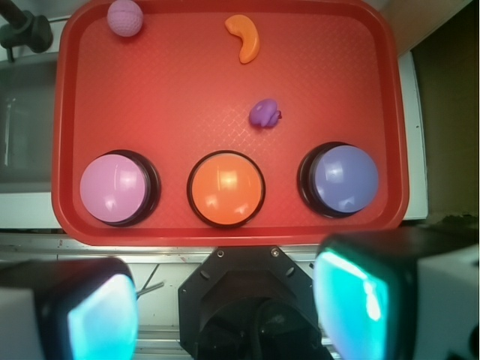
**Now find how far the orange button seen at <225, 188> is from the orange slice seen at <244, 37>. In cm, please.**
18.4

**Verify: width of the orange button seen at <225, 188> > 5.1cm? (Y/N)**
Y.

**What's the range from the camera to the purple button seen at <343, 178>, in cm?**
25.4

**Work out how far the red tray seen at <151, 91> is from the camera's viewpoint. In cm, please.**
29.5

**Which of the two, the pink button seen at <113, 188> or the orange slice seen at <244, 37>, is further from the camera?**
orange slice

